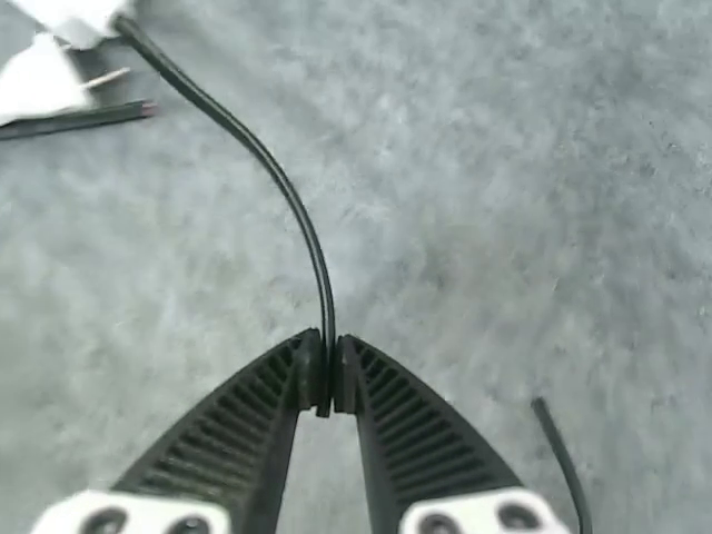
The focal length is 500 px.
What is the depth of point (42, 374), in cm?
17.6
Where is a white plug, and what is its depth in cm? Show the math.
Position in the image: (40, 82)
Edge pixels: (33, 40), (48, 116)
Size in pixels = √((48 - 33)² + (116 - 40)²) = 77 px
Physical size ≈ 2.5 cm
Distance = focal length · physical size / size in pixels = 500 · 2.5 / 77 = 16.2 cm
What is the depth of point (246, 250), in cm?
17.7
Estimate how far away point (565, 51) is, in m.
0.179
